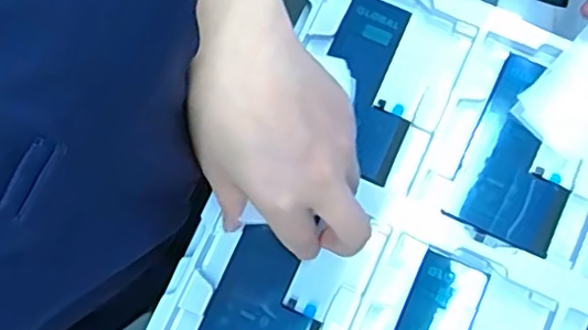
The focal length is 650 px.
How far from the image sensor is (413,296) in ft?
1.247

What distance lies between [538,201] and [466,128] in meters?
0.061

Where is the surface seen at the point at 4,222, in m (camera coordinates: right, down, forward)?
(-0.085, 0.017, 0.200)

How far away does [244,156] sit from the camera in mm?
312

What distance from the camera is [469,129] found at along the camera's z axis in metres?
0.389

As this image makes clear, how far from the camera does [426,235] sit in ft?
1.246

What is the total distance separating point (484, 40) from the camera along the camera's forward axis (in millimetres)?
392

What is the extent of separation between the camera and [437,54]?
0.398 meters

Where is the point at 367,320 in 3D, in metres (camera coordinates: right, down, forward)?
(0.043, 0.090, 0.382)

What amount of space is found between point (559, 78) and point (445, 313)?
156mm

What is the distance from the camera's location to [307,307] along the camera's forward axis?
0.387 m

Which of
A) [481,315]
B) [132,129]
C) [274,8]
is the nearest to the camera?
[132,129]

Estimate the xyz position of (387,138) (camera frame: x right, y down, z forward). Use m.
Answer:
(0.057, -0.016, 0.394)

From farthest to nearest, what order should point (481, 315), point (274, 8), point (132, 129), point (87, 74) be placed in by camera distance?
point (481, 315)
point (274, 8)
point (132, 129)
point (87, 74)

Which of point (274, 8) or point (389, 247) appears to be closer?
point (274, 8)

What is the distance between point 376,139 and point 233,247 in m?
0.108

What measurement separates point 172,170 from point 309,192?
66 millimetres

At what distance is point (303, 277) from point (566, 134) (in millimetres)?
178

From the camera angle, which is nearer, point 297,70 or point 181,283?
point 297,70

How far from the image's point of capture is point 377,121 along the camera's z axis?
396mm

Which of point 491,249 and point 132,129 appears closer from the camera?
point 132,129

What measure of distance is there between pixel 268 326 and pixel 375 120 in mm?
137

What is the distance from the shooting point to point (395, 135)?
0.393 metres
